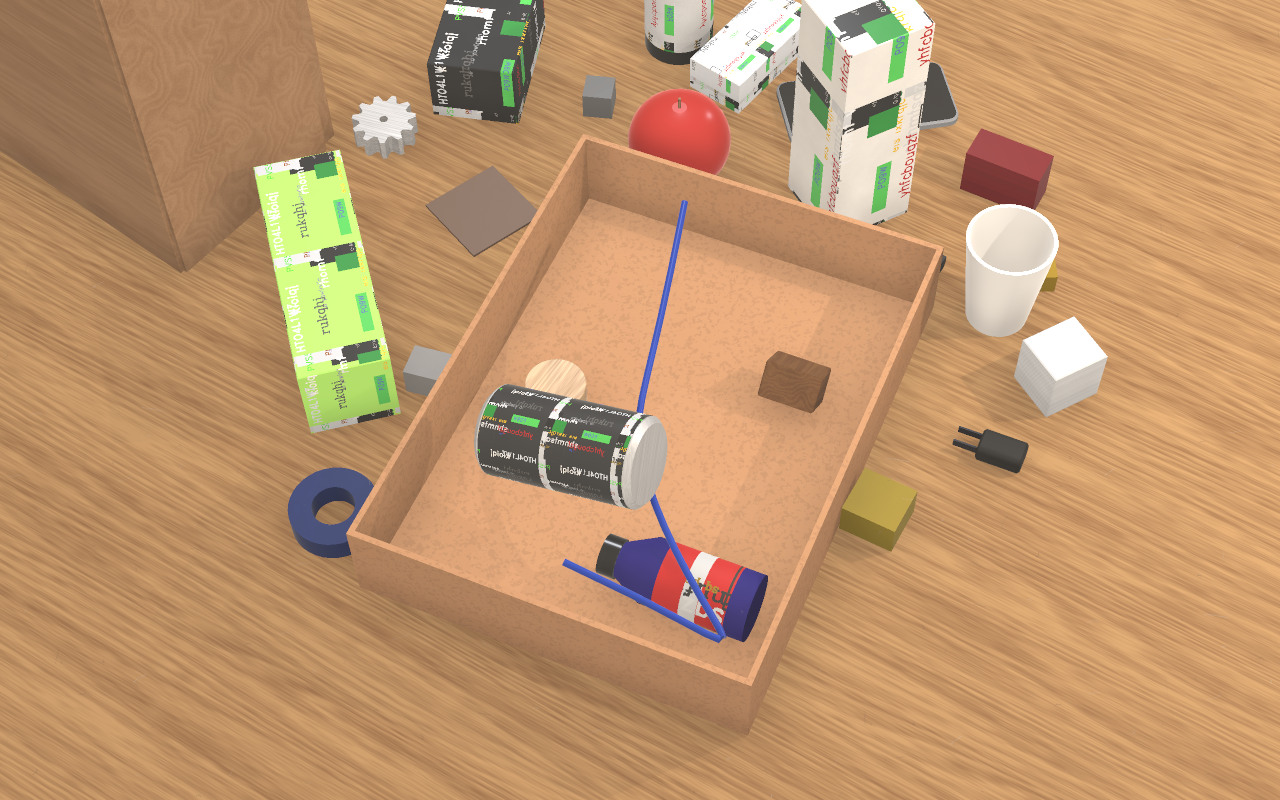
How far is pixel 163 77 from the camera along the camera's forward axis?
1465 millimetres

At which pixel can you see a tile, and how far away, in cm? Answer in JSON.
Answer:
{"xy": [483, 211], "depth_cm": 164.4}

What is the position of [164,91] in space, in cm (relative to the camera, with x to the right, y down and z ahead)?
(-34.9, -22.6, 147.5)

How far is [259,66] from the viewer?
61.10 inches

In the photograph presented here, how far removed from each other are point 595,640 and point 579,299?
13.23 inches

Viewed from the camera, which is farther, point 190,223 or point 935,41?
point 935,41

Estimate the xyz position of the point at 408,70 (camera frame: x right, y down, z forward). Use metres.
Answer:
(-0.200, -0.285, 1.738)

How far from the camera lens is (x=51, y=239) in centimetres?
163.5

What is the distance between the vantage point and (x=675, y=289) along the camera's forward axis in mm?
1594

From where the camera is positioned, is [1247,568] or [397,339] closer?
[1247,568]

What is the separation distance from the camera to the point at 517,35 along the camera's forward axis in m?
1.674

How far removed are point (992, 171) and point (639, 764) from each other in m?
0.575

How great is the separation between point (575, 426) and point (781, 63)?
0.494 metres

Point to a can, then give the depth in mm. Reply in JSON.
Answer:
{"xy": [571, 446], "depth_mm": 1367}

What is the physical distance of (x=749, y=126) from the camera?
1.696 meters

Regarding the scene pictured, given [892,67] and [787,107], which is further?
[787,107]

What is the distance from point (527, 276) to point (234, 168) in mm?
252

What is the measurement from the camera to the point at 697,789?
4.447 ft

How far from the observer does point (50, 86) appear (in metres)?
1.522
